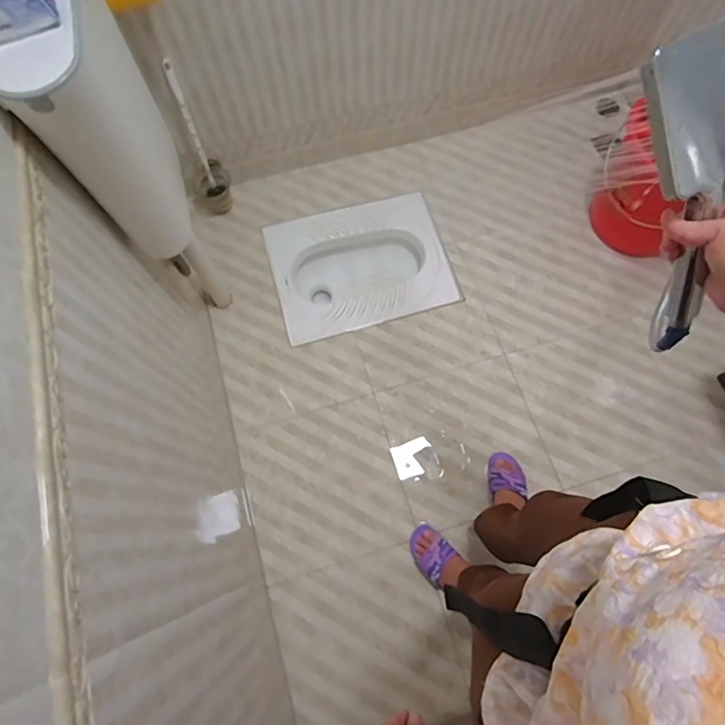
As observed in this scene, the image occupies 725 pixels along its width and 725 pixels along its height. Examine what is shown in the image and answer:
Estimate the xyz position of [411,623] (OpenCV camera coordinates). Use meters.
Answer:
(0.121, 0.639, 1.146)

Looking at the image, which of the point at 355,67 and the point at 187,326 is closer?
the point at 187,326

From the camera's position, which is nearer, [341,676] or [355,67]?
[341,676]

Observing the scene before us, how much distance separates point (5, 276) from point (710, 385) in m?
1.61

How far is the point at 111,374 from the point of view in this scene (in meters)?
0.68

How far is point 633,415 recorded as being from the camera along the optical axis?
1.31 meters

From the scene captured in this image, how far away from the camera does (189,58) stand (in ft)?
3.74

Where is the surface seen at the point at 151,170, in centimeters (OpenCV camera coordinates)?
(-35.4, -32.2, 78.6)

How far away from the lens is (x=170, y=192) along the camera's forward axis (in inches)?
34.06

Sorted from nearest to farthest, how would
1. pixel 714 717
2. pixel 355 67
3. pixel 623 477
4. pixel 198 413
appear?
1. pixel 714 717
2. pixel 198 413
3. pixel 623 477
4. pixel 355 67

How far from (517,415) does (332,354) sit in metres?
0.57

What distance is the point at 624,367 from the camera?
1.37 metres

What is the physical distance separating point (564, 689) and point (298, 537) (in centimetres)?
104.0

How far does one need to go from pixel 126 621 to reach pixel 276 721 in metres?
0.64

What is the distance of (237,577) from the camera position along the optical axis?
101.8 cm

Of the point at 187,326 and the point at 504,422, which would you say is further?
the point at 504,422

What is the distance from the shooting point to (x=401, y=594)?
1167mm

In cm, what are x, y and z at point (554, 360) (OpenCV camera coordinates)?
(56.7, -0.5, 138.4)

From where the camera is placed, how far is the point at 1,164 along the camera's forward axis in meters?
0.55

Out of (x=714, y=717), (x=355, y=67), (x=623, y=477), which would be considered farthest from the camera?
(x=355, y=67)

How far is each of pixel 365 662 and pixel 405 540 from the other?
29.5 centimetres

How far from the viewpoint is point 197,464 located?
941mm

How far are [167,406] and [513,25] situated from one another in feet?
4.97
